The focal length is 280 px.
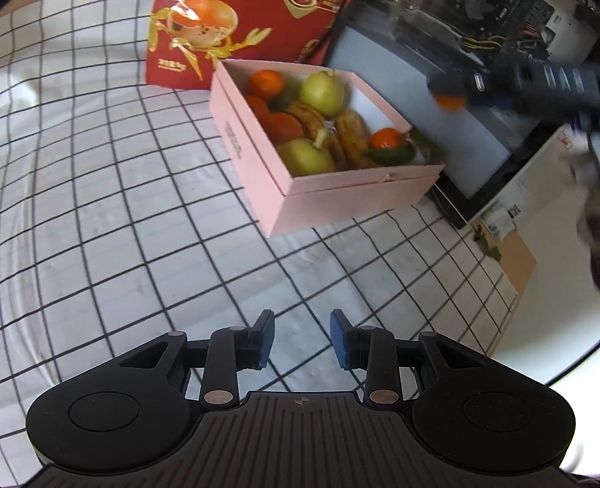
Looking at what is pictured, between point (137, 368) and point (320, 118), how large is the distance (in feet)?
0.972

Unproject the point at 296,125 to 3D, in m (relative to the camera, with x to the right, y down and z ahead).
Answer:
(-0.004, -0.119, 0.256)

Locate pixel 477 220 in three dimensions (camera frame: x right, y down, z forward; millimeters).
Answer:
(263, -40, 356)

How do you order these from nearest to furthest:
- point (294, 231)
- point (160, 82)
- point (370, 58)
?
1. point (294, 231)
2. point (160, 82)
3. point (370, 58)

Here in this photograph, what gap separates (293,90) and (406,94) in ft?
0.487

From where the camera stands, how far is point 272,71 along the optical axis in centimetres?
27.1

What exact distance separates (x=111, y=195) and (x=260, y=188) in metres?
0.134

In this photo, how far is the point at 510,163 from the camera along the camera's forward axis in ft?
0.759

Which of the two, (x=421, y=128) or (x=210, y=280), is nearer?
(x=210, y=280)

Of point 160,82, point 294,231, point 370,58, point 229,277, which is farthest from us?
point 370,58

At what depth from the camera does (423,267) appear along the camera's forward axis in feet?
0.885

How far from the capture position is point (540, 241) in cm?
36.9

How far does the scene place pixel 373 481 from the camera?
3.6 cm

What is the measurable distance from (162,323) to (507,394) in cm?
18.8

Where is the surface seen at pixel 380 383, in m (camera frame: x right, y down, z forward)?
(0.021, 0.036, 0.066)

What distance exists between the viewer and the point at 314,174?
201mm

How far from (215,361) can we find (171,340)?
0.065 feet

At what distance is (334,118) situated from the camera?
0.327 m

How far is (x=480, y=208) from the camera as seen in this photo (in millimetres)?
280

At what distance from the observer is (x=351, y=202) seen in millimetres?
242

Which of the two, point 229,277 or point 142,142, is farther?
point 142,142

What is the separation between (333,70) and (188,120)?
0.198 m

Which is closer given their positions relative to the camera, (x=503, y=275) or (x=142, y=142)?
(x=142, y=142)
